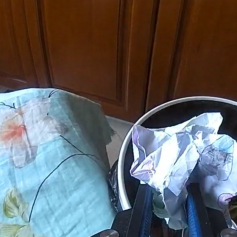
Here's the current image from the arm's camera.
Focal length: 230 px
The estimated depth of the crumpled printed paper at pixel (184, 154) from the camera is 11.7 cm.
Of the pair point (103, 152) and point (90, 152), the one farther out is point (103, 152).
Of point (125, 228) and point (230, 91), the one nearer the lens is point (125, 228).
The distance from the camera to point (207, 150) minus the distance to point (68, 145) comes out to -12.6 cm.
